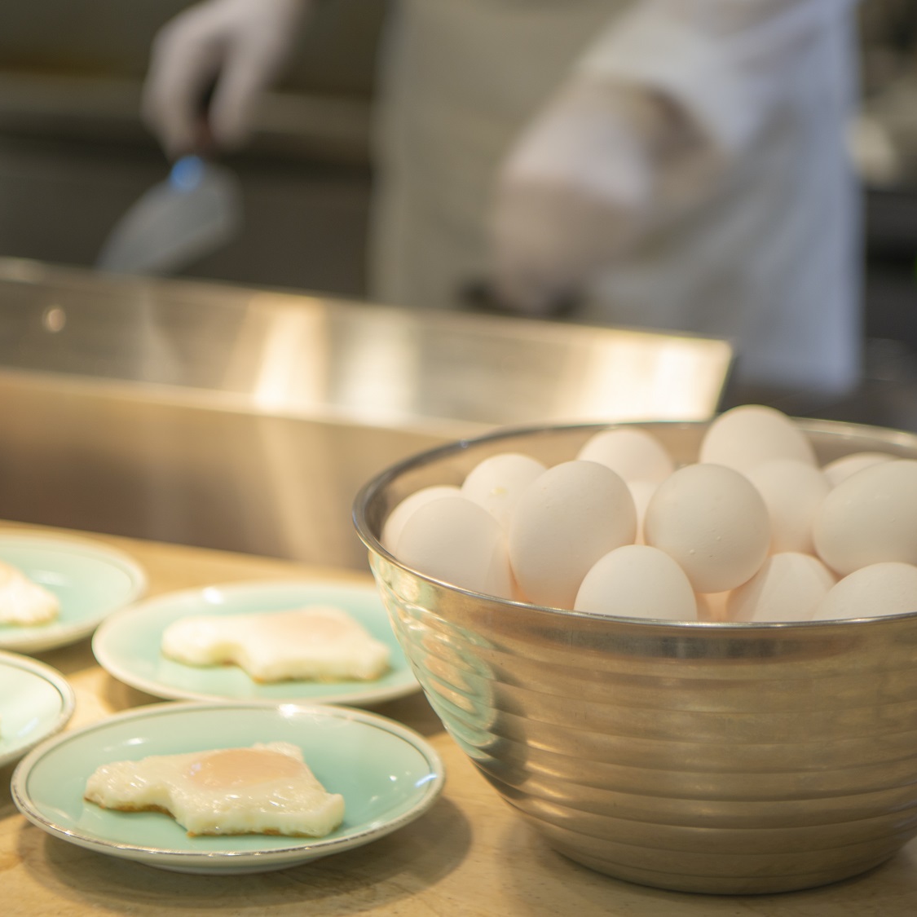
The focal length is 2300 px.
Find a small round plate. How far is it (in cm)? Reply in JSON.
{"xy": [323, 736], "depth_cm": 88.4}
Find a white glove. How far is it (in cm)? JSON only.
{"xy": [580, 190], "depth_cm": 150.3}
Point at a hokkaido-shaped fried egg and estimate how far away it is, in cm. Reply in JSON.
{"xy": [223, 791], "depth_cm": 81.7}
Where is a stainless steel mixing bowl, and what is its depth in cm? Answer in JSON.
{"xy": [719, 695], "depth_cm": 74.2}
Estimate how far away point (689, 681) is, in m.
0.74
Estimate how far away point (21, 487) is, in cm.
124.9
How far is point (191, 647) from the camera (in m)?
0.96
